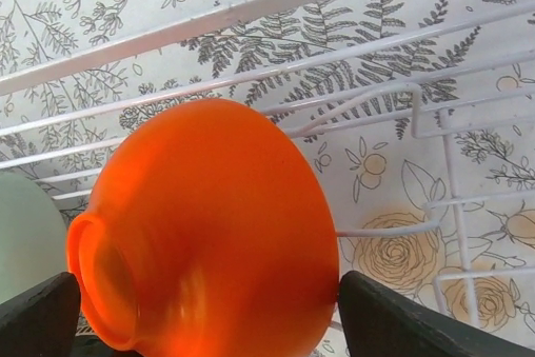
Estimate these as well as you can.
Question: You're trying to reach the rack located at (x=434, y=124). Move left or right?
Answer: right

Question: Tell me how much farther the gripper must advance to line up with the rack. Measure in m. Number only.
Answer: 0.093

